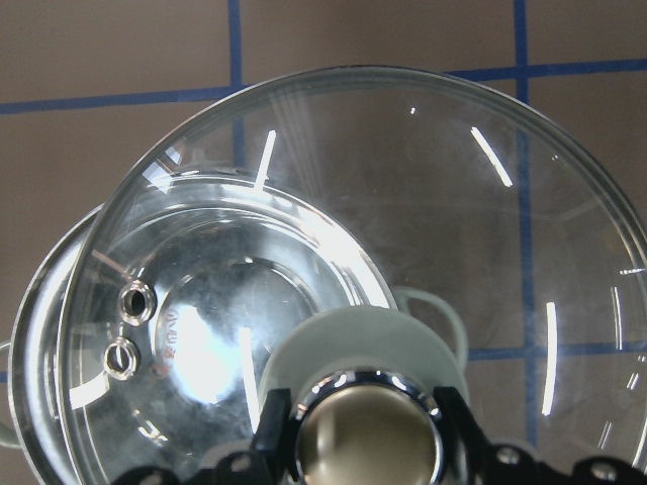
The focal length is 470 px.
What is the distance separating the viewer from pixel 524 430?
0.421 meters

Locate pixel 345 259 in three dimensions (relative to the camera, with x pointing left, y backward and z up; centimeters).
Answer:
(-0.8, -23.5, -1.0)

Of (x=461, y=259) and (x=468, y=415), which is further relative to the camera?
(x=461, y=259)

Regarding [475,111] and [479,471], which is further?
[475,111]

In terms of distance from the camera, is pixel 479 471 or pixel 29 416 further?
pixel 29 416

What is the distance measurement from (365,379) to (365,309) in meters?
0.036

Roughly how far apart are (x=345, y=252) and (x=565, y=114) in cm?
27.0

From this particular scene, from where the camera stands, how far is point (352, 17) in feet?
1.295

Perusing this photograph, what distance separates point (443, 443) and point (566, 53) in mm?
372

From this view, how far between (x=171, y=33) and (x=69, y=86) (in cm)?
10.0

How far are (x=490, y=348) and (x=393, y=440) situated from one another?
1.030 ft

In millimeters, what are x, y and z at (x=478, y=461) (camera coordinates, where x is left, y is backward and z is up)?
(-36, -113, -54)

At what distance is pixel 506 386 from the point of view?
0.421 meters

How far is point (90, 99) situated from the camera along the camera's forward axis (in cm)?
40.4

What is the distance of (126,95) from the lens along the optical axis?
0.403 m

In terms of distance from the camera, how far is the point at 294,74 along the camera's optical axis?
20.3 cm

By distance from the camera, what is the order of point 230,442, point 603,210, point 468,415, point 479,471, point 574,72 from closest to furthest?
point 479,471, point 468,415, point 603,210, point 230,442, point 574,72

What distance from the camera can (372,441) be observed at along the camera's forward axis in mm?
134

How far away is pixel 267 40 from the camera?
15.66 inches

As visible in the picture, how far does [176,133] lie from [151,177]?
0.075 feet

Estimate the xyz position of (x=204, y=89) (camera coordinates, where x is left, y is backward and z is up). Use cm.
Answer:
(10.7, -40.1, 12.9)

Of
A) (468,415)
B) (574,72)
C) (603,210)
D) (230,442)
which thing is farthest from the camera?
(574,72)

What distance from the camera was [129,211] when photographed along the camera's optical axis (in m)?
0.215
